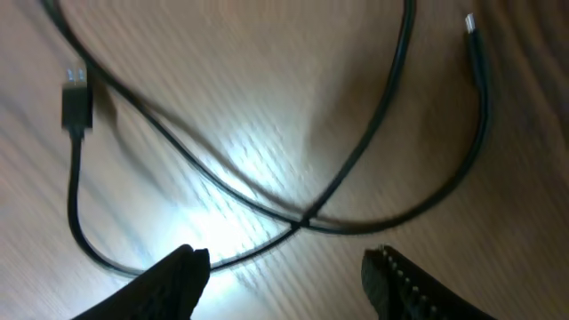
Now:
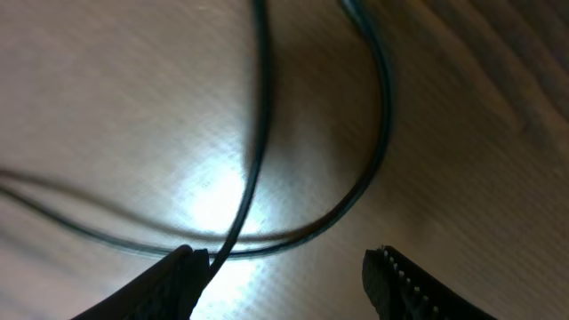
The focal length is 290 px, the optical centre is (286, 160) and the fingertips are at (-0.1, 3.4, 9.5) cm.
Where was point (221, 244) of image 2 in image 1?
[299, 215]
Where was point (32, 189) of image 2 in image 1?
[166, 123]
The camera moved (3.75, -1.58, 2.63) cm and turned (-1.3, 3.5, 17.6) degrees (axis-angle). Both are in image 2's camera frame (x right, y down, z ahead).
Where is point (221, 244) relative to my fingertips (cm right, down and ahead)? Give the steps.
Same point in image 1: (299, 215)
Lens distortion: small
Without the rotation = (299, 215) rotated by (1.3, -3.5, -17.6) degrees = (296, 204)
Shift in x = 296 - 221 = 75 px
Pixels from centre = 296 - 286 = 10 px
Depth = (focal length * move right - pixels from centre * move ahead) / shift = (290 * 3.75 - 10 * 2.63) / 75 = (1087.5 - 26.3) / 75 = 1061.2 / 75 = 14.1 cm
Right of the camera = (x - centre x) * depth / focal length = (221 - 286) * 14.1 / 290 = -3.2 cm
Down from the camera = (y - centre y) * depth / focal length = (244 - 160) * 14.1 / 290 = 4.1 cm
From the fingertips = (right, down, depth) - fingertips = (-3.2, 4.1, 14.1) - (-0.1, 3.4, 9.5) = (-3.1, 0.7, 4.6) cm
Would the fingertips close on that exact spot? no
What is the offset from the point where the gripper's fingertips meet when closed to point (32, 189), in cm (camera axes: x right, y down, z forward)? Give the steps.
Same point in image 1: (166, 123)
Lens distortion: small
Without the rotation = (166, 123) rotated by (1.3, -3.5, -17.6) degrees = (138, 157)
Shift in x = 138 - 32 = 106 px
Pixels from centre = 138 - 286 = -148 px
Depth = (focal length * move right - pixels from centre * move ahead) / shift = (290 * 3.75 - (-148) * 2.63) / 106 = (1087.5 - (-389.24)) / 106 = 1476.74 / 106 = 13.9 cm
Right of the camera = (x - centre x) * depth / focal length = (32 - 286) * 13.9 / 290 = -12.2 cm
Down from the camera = (y - centre y) * depth / focal length = (189 - 160) * 13.9 / 290 = 1.4 cm
From the fingertips = (right, down, depth) - fingertips = (-12.2, 1.4, 13.9) - (-0.1, 3.4, 9.5) = (-12.1, -2.0, 4.4) cm
Would the fingertips close on that exact spot? no
